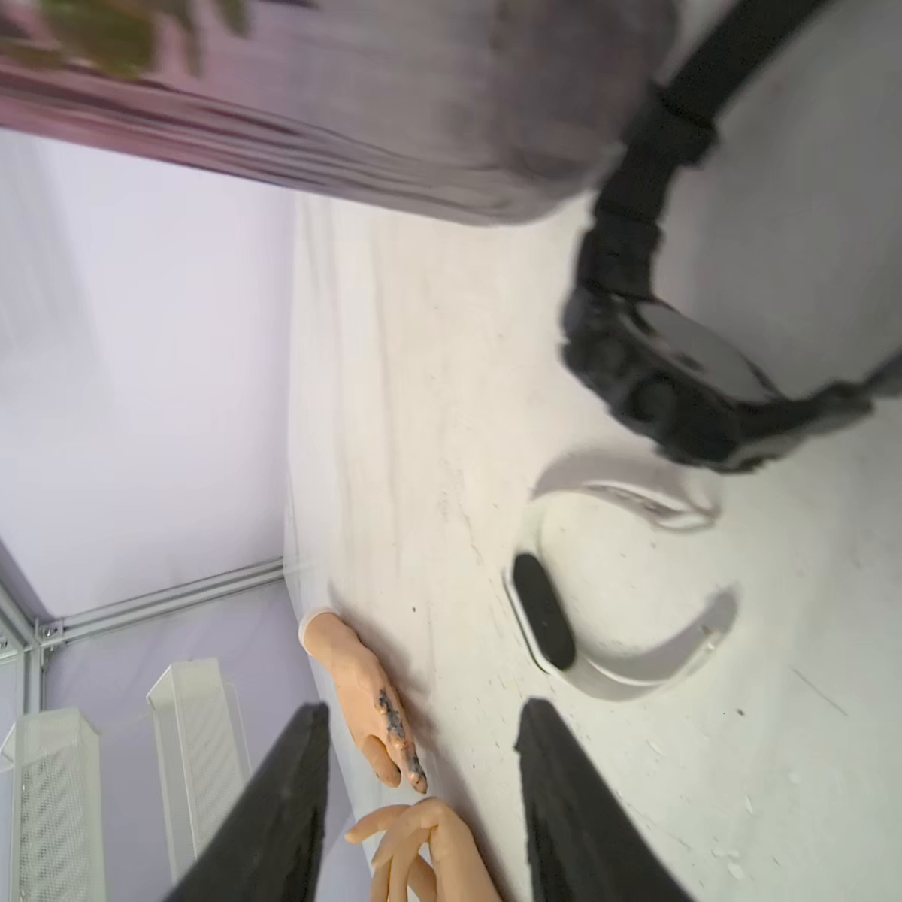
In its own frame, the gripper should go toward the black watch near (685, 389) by 2.1 inches to the right and 2.0 inches up.
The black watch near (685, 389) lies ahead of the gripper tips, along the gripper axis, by 1.4 inches.
